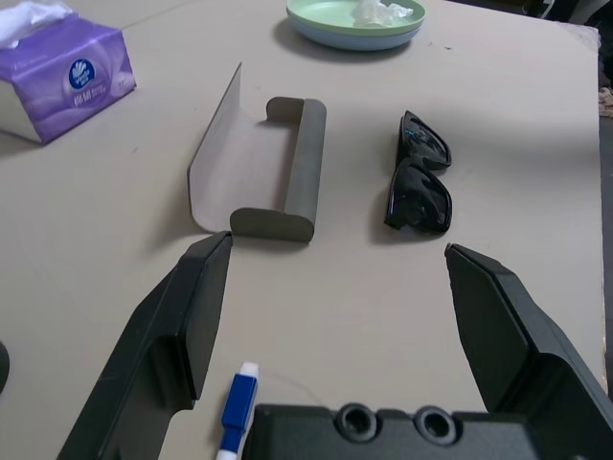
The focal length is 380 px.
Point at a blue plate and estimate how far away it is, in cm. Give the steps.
Location: (330, 38)
Endpoints: (299, 31), (409, 40)
Span in pixels = √((409 - 299)² + (40 - 31)²) = 110 px
Real span ≈ 14.7 cm
Depth = focal length · real span / span in pixels = 380 · 14.7 / 110 = 50.8 cm
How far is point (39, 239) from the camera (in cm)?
25.6
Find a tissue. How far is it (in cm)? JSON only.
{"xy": [375, 16], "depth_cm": 48.2}
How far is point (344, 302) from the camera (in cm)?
23.9
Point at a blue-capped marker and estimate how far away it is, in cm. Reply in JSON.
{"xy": [241, 397], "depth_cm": 18.5}
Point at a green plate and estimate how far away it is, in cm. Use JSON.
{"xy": [327, 14], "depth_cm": 55.5}
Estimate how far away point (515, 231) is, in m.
0.290
